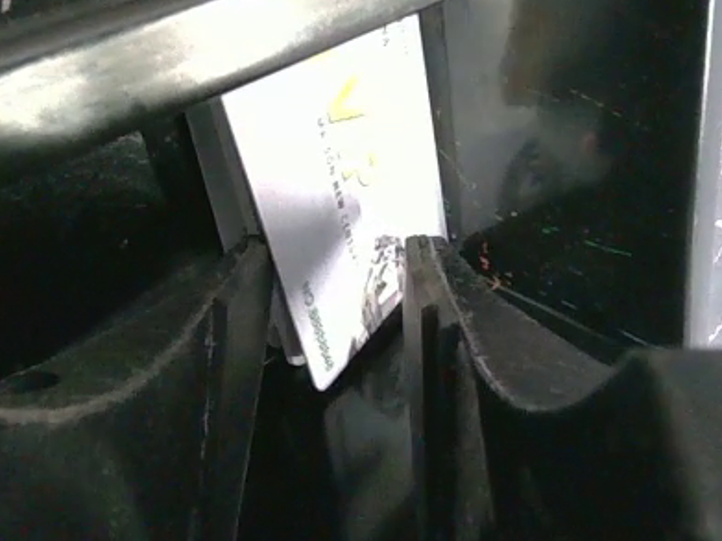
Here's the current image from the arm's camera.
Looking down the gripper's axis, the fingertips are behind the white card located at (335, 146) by 0.020 meters.
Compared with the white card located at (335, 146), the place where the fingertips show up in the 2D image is lower.
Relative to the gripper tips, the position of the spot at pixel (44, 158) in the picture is higher.
